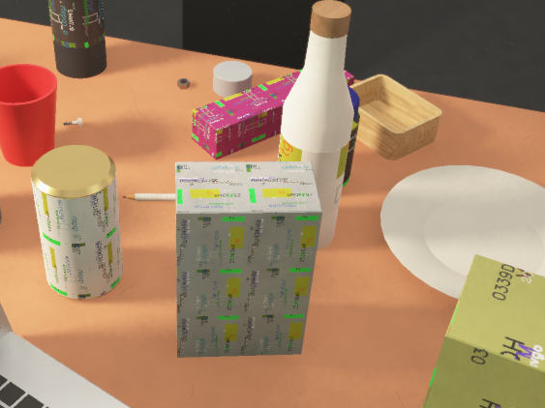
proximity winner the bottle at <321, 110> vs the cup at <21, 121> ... the bottle
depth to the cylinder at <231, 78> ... 0.94m
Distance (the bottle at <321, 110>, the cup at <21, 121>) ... 0.30m
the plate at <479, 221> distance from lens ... 0.81m
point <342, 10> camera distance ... 0.64m
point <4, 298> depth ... 0.69m
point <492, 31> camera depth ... 2.46m
